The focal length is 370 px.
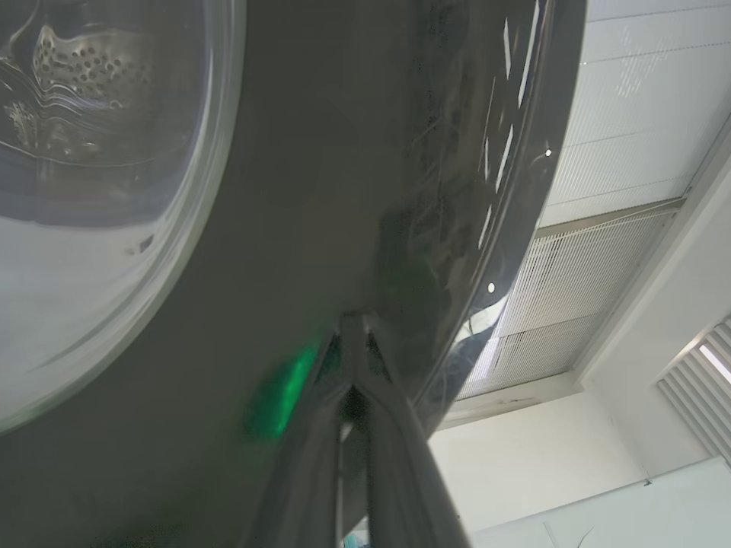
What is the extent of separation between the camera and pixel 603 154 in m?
1.44

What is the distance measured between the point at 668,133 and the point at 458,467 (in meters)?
1.82

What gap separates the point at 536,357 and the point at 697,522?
1155 millimetres

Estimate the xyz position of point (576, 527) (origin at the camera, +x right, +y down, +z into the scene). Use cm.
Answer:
(64.3, 77.7, 114.7)

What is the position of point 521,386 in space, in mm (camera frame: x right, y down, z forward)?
(955, 689, 2323)

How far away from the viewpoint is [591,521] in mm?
1153

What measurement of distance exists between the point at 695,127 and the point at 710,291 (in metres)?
0.74

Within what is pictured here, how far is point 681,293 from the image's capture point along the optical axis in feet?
5.83

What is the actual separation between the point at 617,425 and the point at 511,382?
597mm

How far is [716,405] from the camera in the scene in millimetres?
1685

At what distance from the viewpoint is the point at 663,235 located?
1796mm

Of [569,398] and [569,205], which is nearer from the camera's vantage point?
[569,205]

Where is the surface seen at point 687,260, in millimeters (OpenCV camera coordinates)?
(1491, -62, 1730)

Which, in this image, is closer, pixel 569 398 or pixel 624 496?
pixel 624 496

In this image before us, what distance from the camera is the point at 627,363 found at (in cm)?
206.1

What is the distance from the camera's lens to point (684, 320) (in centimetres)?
178.4

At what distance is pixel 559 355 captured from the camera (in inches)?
89.42

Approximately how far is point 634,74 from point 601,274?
972mm

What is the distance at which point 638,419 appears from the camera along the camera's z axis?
2.04 m

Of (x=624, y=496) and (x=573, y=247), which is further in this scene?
(x=573, y=247)

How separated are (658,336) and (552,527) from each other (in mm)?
1262
